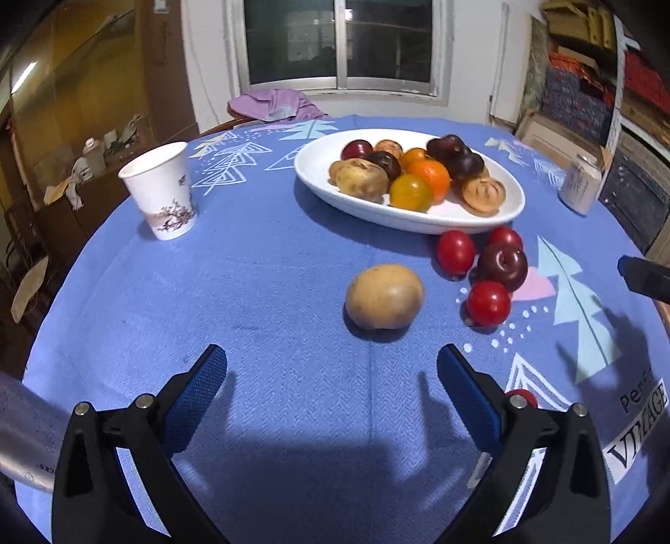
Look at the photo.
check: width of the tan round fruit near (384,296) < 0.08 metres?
Yes
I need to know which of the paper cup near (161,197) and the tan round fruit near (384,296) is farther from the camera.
paper cup
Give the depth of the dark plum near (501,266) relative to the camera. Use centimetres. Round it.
15
